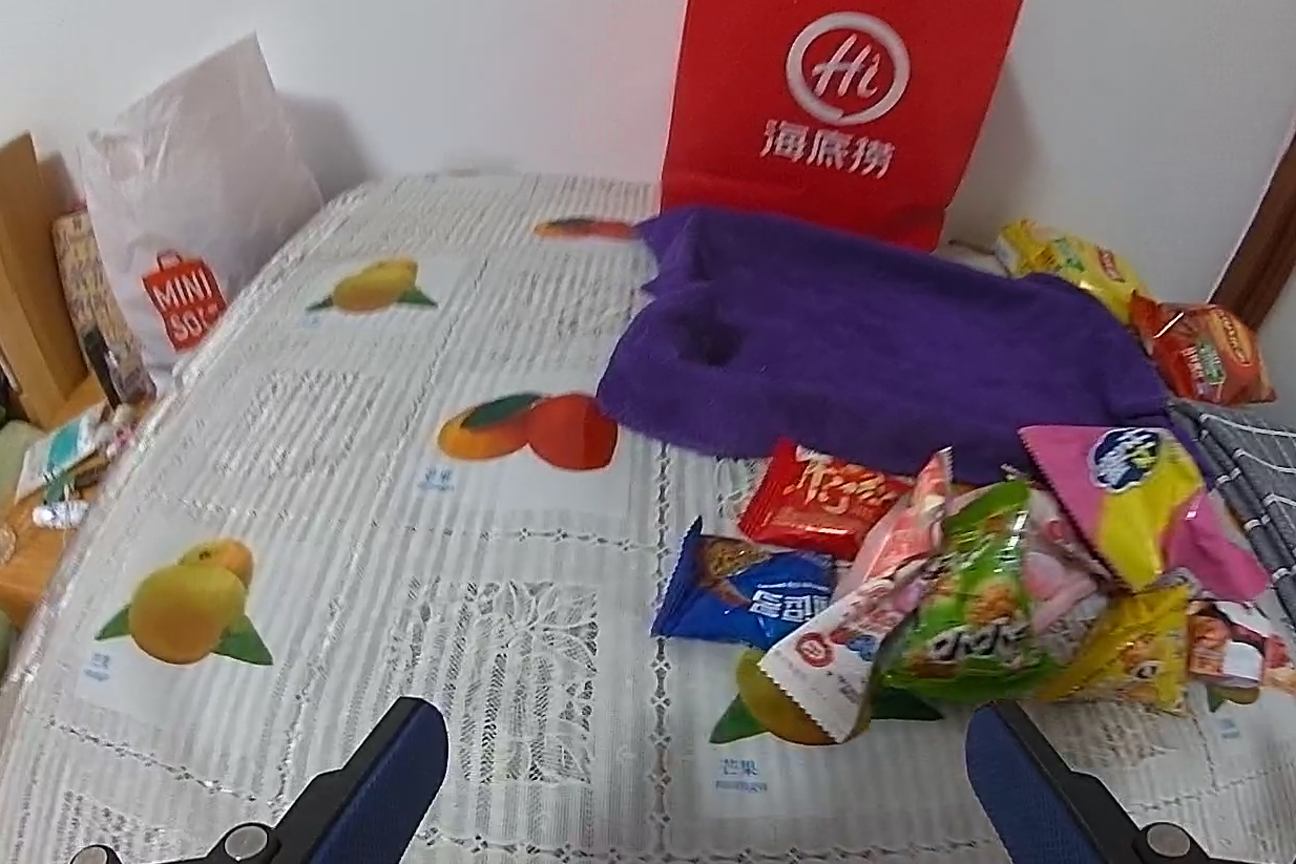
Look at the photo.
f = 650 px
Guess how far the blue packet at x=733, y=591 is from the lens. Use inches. Around 9.0 inches.
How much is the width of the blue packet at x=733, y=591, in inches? Around 2.1 inches.
